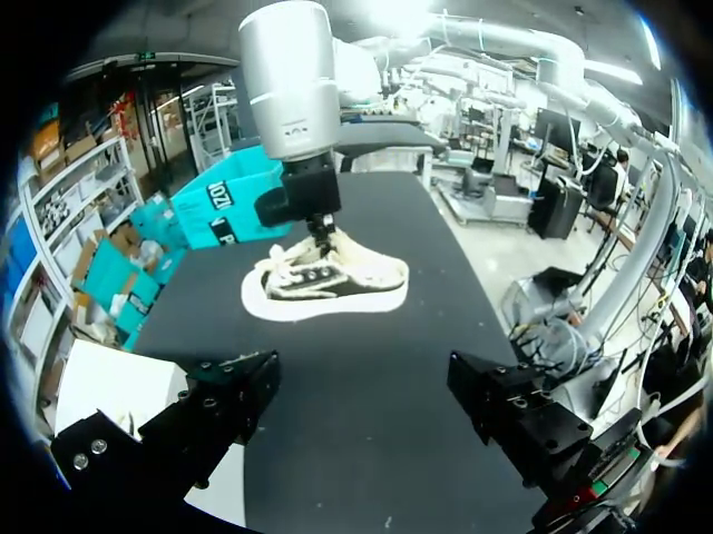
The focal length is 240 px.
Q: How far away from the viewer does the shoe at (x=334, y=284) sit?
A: 0.309 m
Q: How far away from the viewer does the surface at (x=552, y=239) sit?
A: 1.716 m
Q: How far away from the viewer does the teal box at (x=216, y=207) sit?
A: 0.437 m
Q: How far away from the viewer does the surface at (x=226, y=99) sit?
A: 2.404 m
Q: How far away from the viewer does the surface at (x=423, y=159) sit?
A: 1.344 m
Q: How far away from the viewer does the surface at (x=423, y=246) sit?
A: 0.468 m
